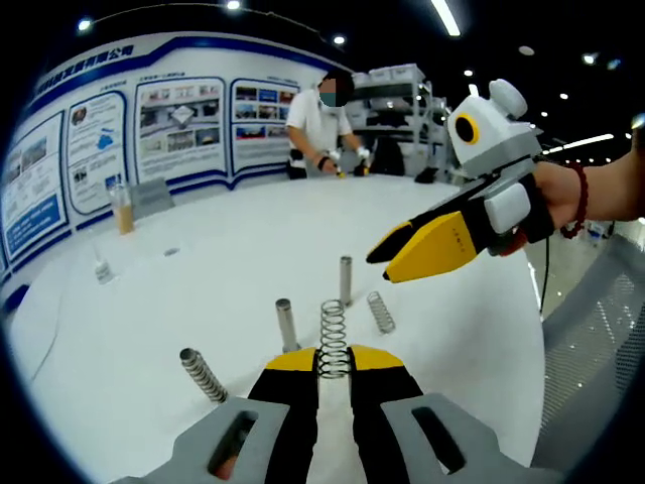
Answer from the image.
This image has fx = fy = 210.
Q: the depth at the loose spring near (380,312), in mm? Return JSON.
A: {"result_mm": 213}
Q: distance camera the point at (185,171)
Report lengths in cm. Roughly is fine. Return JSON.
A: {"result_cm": 164}
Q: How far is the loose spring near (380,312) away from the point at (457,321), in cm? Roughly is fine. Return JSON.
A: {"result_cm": 9}
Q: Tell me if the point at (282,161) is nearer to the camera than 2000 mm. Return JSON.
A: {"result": false}
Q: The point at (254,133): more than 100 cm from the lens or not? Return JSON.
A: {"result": true}
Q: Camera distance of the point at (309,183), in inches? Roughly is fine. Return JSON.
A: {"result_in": 47}
